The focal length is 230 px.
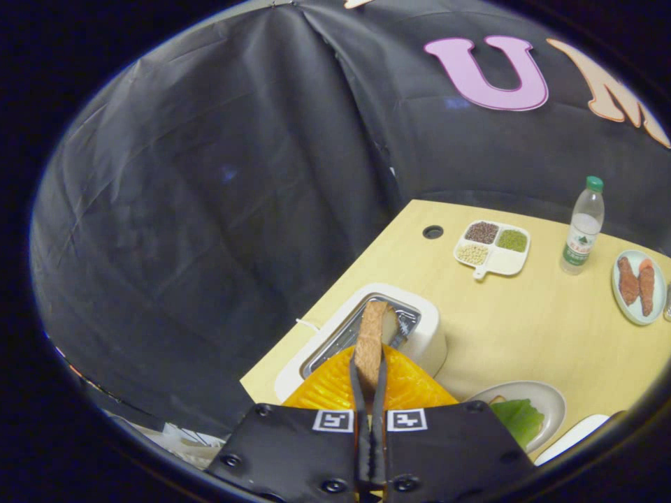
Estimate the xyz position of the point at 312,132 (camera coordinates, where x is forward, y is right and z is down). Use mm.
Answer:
(612, -86, -416)

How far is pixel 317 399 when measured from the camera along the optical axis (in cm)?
7.9

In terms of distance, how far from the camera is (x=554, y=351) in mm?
193

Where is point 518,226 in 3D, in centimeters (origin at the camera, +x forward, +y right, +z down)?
(42.0, 43.2, -7.8)

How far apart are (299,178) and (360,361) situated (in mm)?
653

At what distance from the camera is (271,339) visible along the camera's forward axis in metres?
0.741

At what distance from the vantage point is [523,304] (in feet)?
0.937

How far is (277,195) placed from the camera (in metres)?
0.648

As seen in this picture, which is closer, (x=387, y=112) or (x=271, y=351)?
(x=271, y=351)

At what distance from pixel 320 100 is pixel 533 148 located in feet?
2.006

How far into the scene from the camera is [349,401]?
77mm

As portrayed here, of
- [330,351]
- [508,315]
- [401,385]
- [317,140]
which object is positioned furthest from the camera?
[317,140]

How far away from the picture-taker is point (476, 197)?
587 millimetres

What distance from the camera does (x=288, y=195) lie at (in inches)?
26.23

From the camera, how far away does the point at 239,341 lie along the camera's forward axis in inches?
26.53

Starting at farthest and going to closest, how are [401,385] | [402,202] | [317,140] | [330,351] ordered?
[402,202], [317,140], [330,351], [401,385]

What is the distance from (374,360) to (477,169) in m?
0.646

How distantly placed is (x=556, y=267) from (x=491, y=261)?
0.500ft

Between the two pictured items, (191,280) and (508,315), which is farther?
(191,280)

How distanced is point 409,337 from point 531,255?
37.8 cm

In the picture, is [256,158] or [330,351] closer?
[330,351]

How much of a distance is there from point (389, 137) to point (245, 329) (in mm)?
837

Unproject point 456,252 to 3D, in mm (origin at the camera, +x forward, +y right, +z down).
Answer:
(436, 252, 1)
